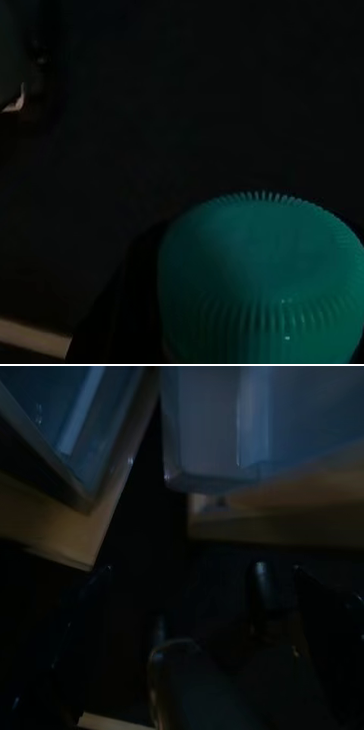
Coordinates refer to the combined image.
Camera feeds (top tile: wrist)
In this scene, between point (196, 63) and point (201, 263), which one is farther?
point (196, 63)

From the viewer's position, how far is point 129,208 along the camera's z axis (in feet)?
2.086

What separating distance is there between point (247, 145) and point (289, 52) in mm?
118

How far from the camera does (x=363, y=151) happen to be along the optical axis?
629mm

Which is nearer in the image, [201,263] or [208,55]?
[201,263]

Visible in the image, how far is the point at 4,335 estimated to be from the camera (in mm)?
674

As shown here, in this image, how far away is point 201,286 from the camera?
69 millimetres

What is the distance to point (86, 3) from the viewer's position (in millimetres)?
566

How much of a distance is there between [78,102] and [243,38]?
0.201 m

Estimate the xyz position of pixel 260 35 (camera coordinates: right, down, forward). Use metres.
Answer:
(0.090, -0.168, 0.591)

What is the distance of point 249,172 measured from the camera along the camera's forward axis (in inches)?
24.82

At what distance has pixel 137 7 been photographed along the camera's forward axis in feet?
1.877

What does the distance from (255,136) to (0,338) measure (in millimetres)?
400

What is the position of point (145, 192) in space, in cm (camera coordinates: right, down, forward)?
(-4.2, 1.2, 63.2)

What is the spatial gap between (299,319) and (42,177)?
0.580 m

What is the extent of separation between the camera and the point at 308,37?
59.4cm

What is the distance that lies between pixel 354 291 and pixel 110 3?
551mm

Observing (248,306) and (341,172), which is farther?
(341,172)

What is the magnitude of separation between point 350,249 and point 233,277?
0.018 meters

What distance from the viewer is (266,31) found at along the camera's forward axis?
1.935 ft

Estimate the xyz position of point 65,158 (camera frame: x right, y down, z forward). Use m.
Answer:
(-0.133, -0.028, 0.614)
